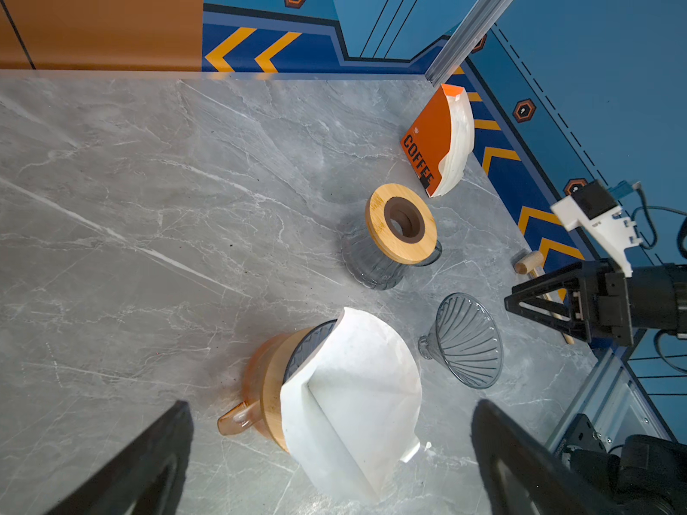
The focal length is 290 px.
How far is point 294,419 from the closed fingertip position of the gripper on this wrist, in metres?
0.100

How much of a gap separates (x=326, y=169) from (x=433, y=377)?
0.341 m

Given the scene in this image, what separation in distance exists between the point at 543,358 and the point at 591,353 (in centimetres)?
16.3

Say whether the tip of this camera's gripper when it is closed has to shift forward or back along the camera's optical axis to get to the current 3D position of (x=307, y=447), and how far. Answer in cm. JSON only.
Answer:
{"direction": "forward", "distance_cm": 8.5}

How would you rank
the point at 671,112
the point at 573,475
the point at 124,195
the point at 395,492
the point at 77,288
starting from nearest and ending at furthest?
the point at 573,475 → the point at 77,288 → the point at 124,195 → the point at 395,492 → the point at 671,112

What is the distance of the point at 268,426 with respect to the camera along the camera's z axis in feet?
0.730

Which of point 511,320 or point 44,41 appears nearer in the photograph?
point 44,41

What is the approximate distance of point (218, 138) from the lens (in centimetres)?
40.6

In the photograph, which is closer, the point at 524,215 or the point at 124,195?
the point at 124,195

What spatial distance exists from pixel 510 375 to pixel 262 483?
1.361 feet

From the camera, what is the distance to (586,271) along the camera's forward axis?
300 millimetres

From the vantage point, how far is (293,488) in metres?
0.304

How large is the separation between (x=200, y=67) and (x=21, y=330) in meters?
0.406

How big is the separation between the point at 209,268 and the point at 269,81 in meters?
0.331

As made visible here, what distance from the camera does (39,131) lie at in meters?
0.307

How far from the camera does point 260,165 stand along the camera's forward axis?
421 mm

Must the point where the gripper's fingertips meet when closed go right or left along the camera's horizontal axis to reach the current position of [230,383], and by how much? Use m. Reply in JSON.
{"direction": "left", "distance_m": 0.118}

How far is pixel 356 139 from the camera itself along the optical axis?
1.748 ft

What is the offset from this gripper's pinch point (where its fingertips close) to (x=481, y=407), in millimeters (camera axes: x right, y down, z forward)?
(48, -4, 1)

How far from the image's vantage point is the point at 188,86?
16.24 inches

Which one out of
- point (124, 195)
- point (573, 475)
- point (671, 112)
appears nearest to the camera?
point (573, 475)

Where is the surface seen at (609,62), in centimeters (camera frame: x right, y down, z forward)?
(48.7, -33.5, 54.0)

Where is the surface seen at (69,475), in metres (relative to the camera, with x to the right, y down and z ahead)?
(-0.227, 0.169, 0.235)

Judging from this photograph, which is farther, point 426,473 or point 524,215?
point 524,215

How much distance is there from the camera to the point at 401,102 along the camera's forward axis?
64.1cm

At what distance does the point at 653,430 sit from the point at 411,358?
755 millimetres

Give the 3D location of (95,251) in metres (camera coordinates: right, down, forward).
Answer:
(-0.260, -0.006, 0.294)
